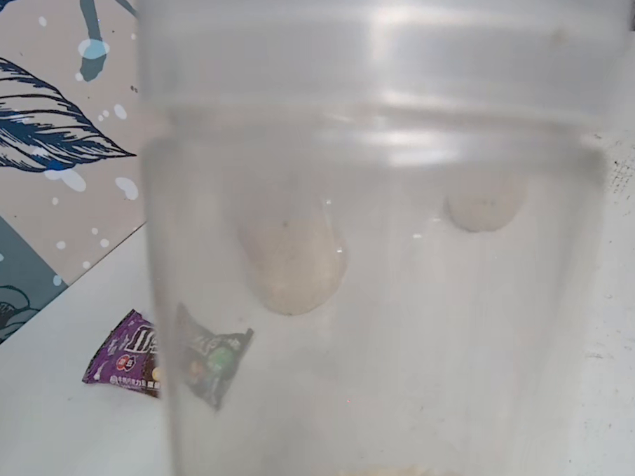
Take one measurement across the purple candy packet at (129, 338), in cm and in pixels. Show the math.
Actual size: about 6.2 cm
Opposite edges: (120, 386), (135, 310)
Size in the image = sqrt((135 - 120)^2 + (386 - 310)^2) = 77 px
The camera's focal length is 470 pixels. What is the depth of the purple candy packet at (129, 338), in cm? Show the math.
Depth = focal length * actual size / size in the image = 470 * 6.2 / 77 = 37.8 cm
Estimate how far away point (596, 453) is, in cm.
23.3
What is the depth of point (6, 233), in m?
0.461
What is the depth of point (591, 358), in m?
0.269
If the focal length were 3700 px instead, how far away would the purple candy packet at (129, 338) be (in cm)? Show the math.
Depth = focal length * actual size / size in the image = 3700 * 6.2 / 77 = 297.9 cm
